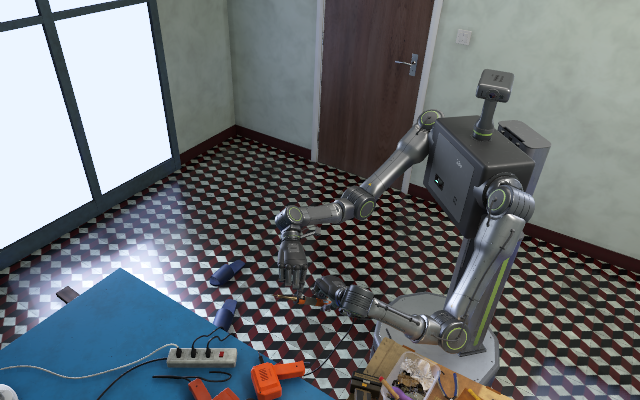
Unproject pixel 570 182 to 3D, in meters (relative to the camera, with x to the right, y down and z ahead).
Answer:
(1.606, -0.112, 2.940)

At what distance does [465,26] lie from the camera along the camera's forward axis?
9.268 feet

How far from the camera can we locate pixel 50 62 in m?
2.620

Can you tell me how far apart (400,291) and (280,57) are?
2073 millimetres

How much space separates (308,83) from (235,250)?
148.3 centimetres

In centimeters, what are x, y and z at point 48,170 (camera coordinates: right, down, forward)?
(-167.3, -18.2, 282.7)

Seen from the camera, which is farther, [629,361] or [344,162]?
[344,162]

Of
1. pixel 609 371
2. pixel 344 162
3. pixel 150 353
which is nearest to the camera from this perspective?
pixel 150 353

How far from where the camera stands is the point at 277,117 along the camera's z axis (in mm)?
3976

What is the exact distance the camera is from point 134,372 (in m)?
1.405

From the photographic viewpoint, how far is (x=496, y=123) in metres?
3.008

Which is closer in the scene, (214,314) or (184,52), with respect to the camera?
(214,314)

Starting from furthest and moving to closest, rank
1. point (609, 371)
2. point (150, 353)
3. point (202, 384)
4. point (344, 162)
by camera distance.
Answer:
1. point (344, 162)
2. point (609, 371)
3. point (150, 353)
4. point (202, 384)

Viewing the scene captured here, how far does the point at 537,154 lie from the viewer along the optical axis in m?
1.521

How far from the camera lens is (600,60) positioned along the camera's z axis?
8.338 ft

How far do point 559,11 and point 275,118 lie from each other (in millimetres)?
2274

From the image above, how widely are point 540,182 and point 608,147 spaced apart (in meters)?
0.449

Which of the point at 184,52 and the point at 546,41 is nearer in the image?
the point at 546,41

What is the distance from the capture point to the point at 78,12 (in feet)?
8.651

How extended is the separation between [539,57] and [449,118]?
1415mm

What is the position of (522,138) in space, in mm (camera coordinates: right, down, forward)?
(685, -208, 1552)

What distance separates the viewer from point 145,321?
156.6 cm

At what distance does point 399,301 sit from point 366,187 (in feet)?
2.850
